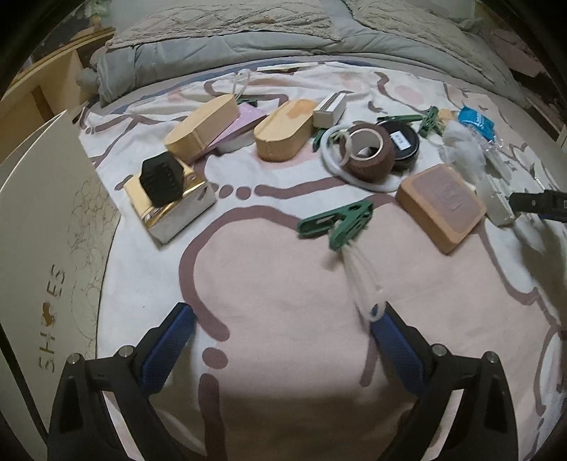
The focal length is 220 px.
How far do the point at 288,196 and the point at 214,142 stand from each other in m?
0.09

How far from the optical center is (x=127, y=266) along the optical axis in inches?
5.21

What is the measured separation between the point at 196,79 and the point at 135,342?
15.41 inches

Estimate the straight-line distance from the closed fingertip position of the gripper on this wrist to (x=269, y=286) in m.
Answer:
0.02

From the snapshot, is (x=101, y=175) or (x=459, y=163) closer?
(x=459, y=163)

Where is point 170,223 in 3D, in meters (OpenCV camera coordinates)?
(-0.076, -0.014, 0.135)

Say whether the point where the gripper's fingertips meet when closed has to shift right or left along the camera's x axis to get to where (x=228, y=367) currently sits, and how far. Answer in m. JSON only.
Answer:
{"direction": "left", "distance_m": 0.027}

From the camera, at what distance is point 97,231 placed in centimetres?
12.5

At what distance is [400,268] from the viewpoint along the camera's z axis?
0.12m

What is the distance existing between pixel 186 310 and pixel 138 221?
0.10 meters

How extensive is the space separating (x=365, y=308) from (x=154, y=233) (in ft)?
0.46

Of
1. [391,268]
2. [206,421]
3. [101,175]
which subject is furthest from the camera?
[101,175]

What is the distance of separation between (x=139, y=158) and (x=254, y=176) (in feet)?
0.52

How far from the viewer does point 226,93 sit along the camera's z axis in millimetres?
237

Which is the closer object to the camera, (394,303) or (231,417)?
(231,417)

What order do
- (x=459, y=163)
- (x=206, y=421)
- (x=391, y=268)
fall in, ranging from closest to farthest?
(x=206, y=421), (x=391, y=268), (x=459, y=163)

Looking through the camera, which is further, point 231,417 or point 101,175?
point 101,175

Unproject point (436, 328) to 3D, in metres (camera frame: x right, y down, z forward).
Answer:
(0.088, 0.048, 0.094)

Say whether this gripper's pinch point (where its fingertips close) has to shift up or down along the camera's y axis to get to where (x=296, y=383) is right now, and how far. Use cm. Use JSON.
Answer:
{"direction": "down", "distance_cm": 3.3}

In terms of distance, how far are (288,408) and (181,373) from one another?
0.06 metres

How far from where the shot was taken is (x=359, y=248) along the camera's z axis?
12.7cm

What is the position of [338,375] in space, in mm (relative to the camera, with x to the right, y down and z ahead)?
(28, 64, 90)

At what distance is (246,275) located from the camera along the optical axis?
12.3 cm

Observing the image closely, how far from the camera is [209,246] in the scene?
5.33 inches

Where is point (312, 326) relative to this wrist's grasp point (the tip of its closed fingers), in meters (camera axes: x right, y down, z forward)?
(0.016, 0.008, -0.025)

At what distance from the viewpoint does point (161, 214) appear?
127 millimetres

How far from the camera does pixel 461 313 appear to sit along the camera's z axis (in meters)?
0.10
